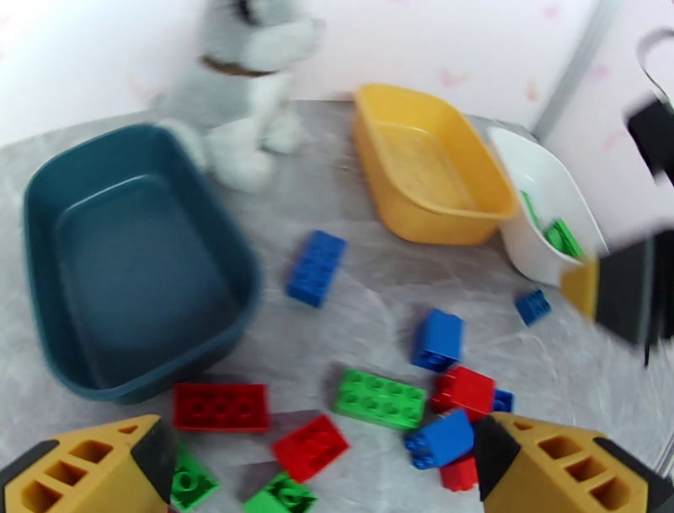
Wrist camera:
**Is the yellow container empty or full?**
Empty

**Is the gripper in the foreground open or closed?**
The gripper is open.

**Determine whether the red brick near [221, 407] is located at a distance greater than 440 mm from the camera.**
Nope

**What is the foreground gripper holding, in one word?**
Nothing

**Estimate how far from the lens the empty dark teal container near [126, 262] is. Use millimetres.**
274

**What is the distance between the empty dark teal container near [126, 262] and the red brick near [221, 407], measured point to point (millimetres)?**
154

